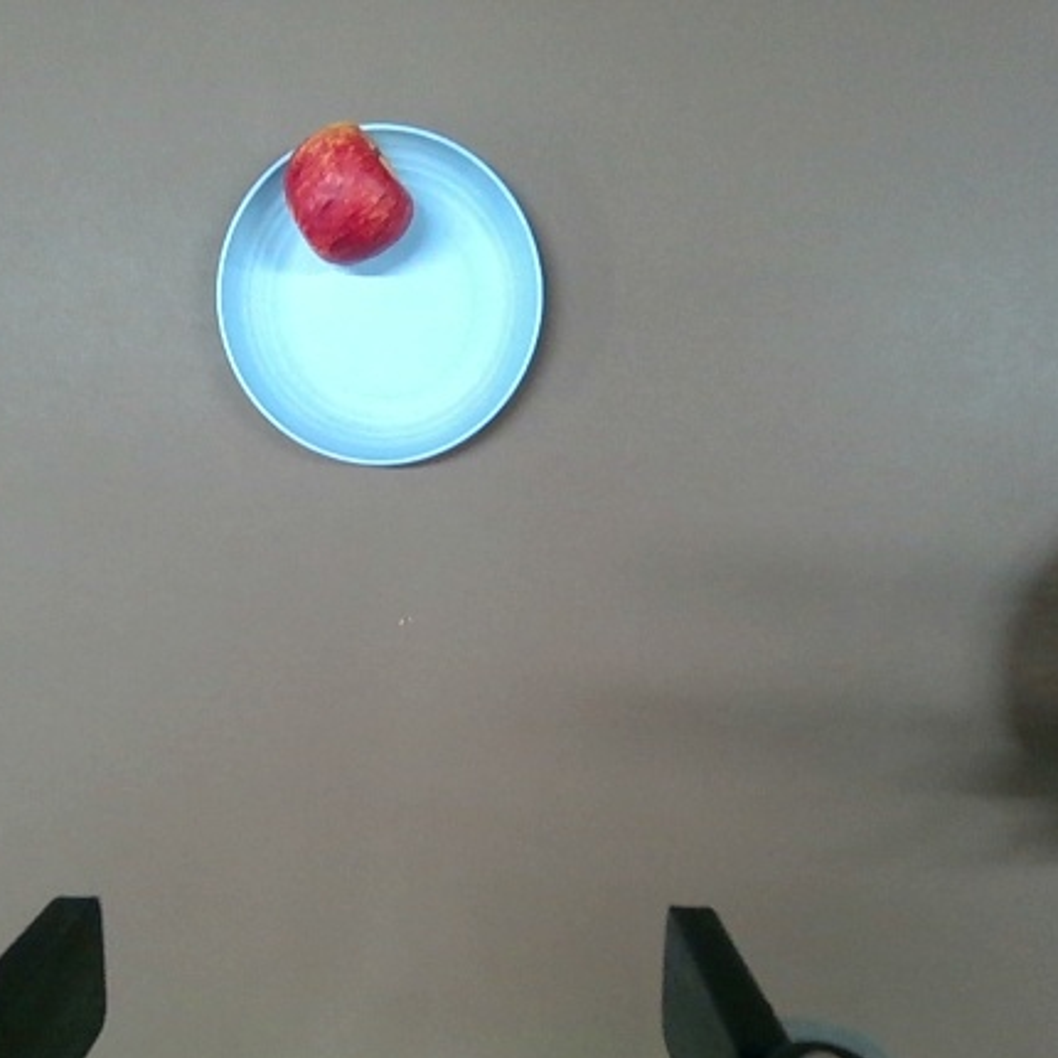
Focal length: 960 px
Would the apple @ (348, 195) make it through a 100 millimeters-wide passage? yes
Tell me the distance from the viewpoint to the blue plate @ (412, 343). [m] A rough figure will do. 0.59 meters
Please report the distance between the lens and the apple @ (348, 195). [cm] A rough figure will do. 52 centimeters
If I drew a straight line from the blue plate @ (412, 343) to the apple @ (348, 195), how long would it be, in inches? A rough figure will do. 4 inches
